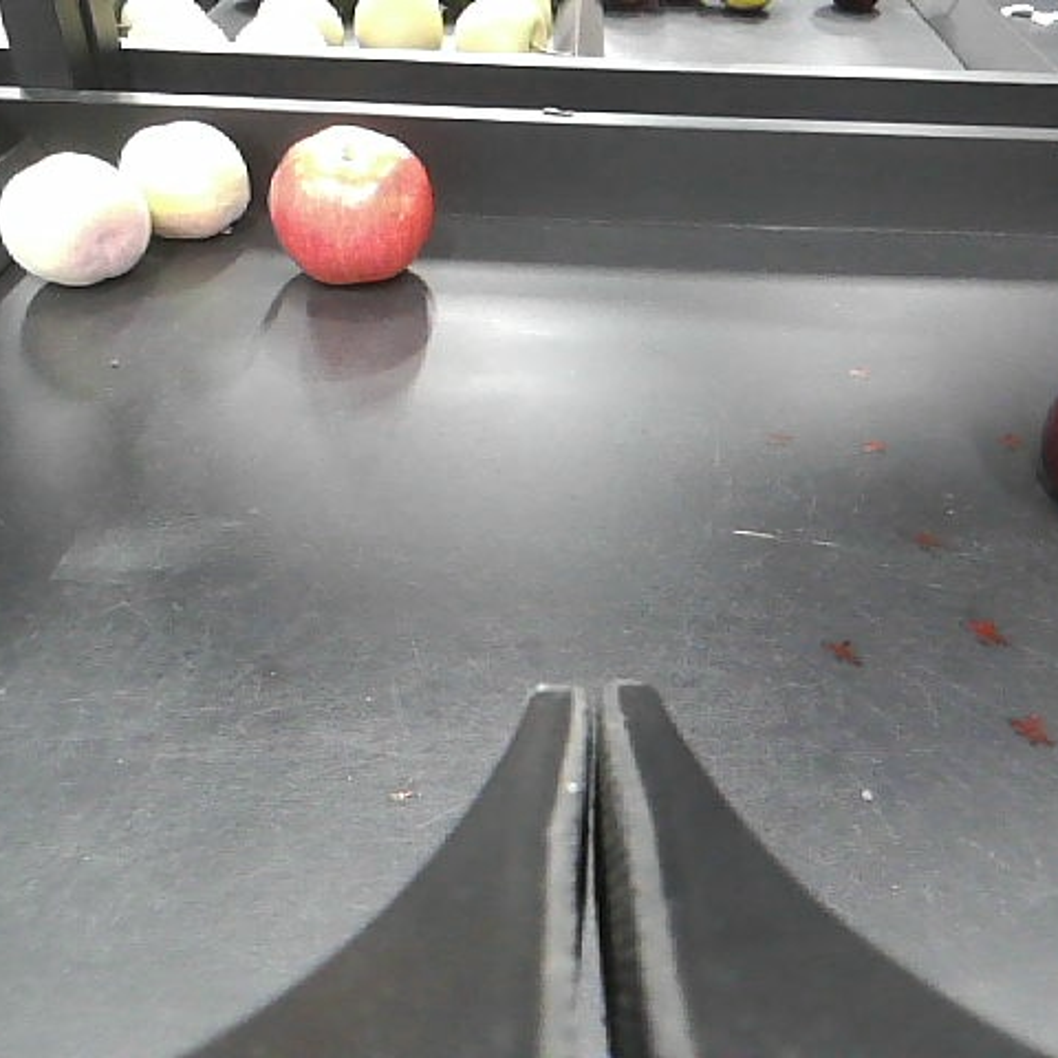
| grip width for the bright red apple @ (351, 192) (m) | 0.10 |
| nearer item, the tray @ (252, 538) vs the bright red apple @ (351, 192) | tray |
